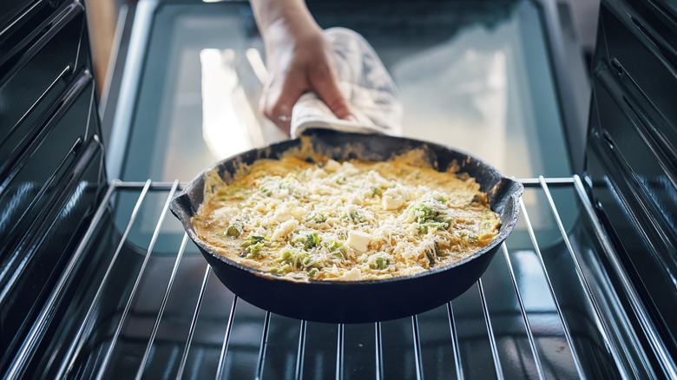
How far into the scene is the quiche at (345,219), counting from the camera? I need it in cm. 79.9
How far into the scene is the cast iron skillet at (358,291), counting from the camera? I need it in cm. 66.5
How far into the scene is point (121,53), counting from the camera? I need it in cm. 109.5
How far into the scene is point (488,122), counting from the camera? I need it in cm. 103.9
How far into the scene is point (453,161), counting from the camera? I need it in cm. 88.1
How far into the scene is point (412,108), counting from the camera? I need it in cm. 105.8
